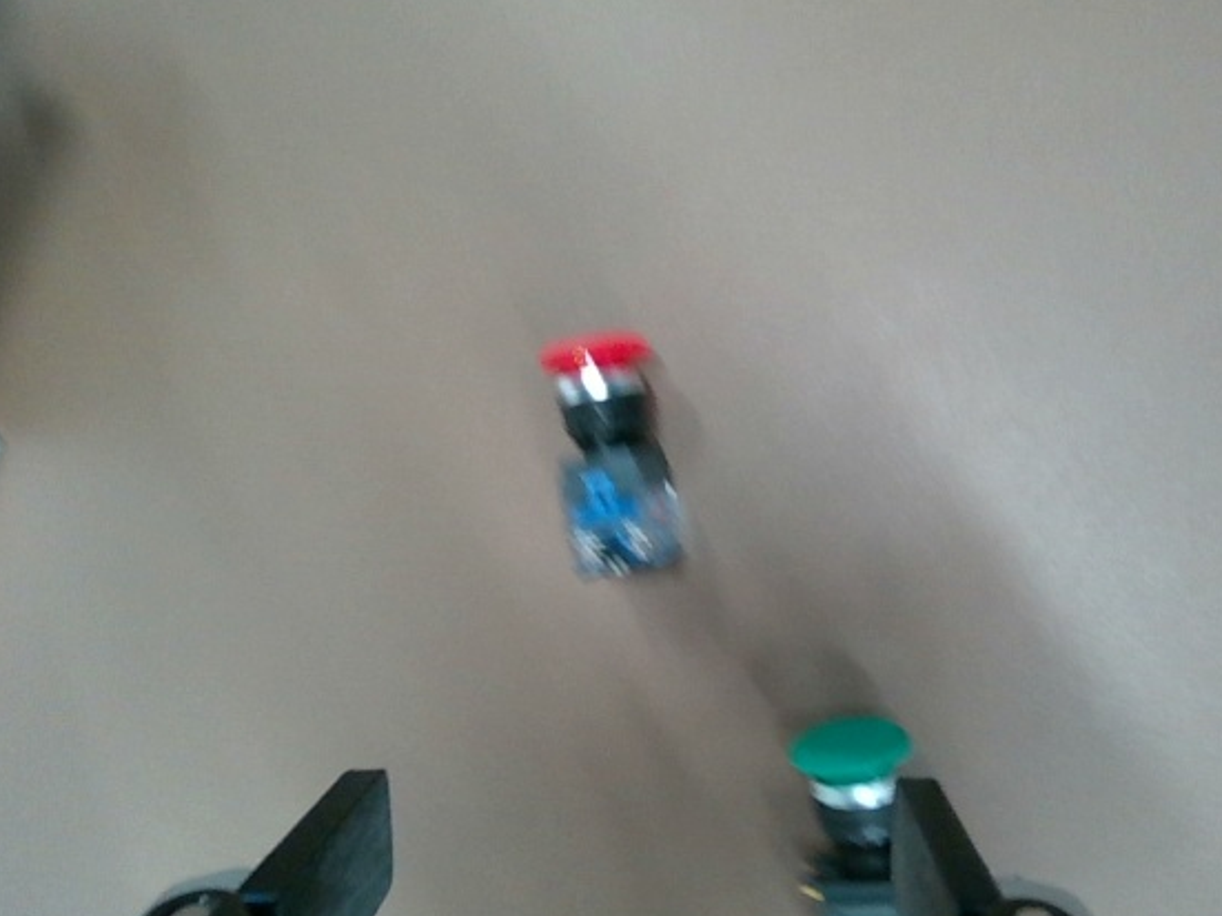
The estimated width of the green-capped button at (846, 748) is 0.04 metres.
Seen from the camera, the green-capped button at (846, 748) lies at a depth of 0.27 metres.
